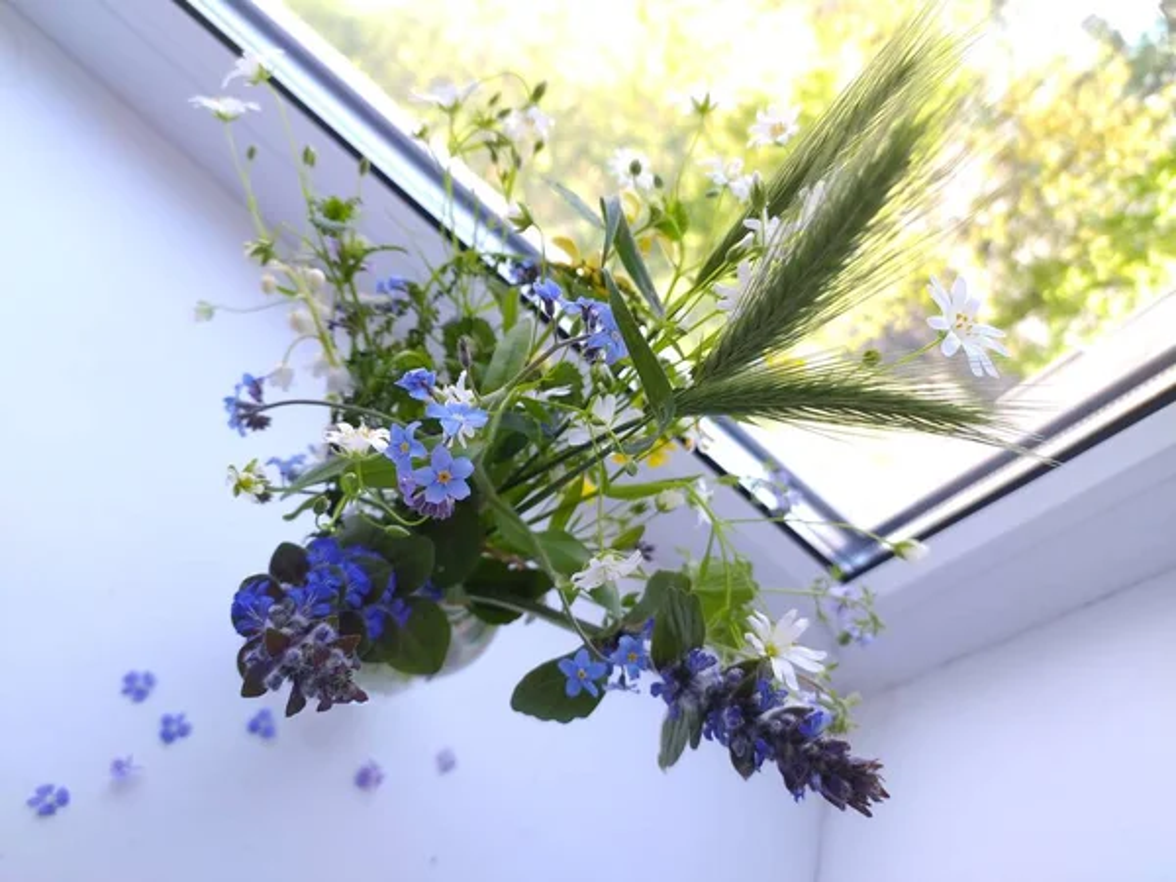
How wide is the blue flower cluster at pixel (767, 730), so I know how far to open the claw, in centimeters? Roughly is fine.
2 centimeters
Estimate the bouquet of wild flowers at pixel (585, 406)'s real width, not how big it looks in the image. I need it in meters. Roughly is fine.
0.20 meters
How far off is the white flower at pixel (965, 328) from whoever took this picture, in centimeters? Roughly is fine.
39 centimeters
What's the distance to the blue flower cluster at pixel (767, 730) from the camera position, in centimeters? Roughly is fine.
39 centimeters
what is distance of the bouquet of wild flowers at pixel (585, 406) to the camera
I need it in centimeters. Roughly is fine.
42 centimeters
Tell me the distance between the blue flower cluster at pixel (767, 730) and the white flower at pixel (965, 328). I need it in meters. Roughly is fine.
0.10 meters
